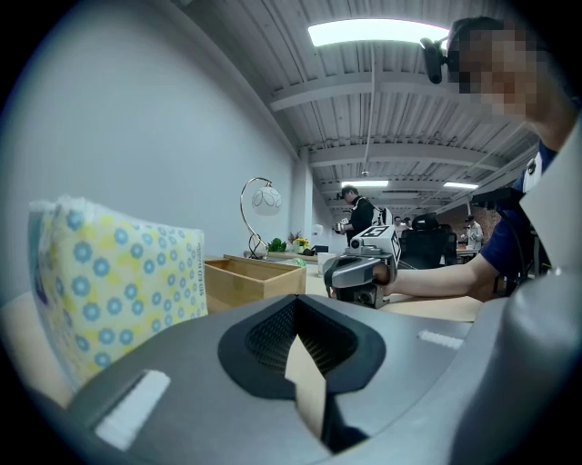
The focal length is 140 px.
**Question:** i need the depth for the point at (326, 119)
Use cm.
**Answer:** 202.9 cm

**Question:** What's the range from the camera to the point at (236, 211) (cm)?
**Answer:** 127.4 cm

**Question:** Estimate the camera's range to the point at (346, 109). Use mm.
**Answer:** 1753 mm

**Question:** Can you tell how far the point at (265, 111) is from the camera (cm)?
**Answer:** 151.2 cm

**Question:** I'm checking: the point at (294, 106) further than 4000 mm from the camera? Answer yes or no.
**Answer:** no

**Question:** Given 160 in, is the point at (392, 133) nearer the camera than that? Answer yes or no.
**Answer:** yes

